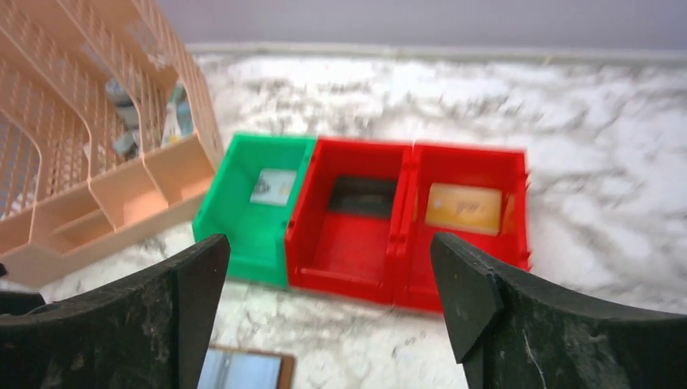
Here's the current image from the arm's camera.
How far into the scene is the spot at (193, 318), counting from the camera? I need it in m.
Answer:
roughly 0.113 m
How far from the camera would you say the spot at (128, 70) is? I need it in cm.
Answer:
roughly 55.1 cm
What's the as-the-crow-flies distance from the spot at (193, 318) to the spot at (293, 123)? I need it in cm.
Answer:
roughly 49.2 cm
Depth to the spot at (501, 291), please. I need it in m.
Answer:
roughly 0.088 m
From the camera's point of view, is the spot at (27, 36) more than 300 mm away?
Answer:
yes
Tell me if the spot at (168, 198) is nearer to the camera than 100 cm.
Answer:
yes
